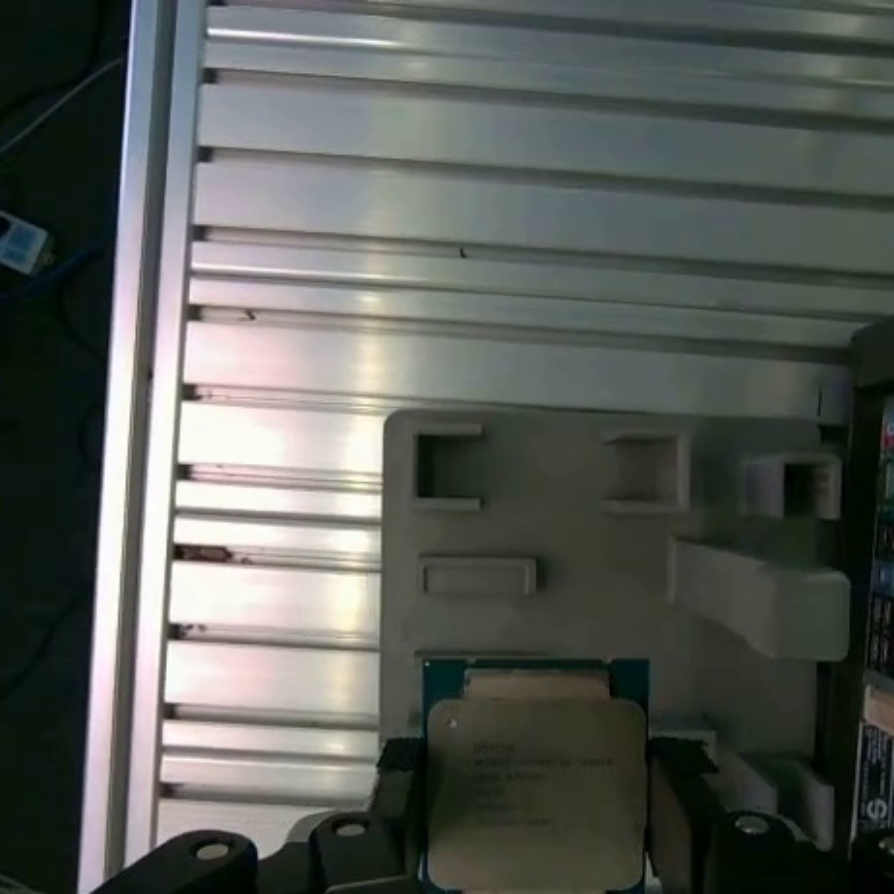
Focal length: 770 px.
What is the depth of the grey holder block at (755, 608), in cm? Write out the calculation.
True size ≈ 2.8 cm
Opposite edges: (748, 644), (766, 561)
Size in pixels = √((766 − 748)² + (644 − 561)²) = 85 px
Distance = focal length × true size ÷ size in pixels = 770 × 2.8 ÷ 85 = 25.4 cm
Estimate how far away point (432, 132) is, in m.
0.38
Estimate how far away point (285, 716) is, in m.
0.38
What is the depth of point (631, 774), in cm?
14.9
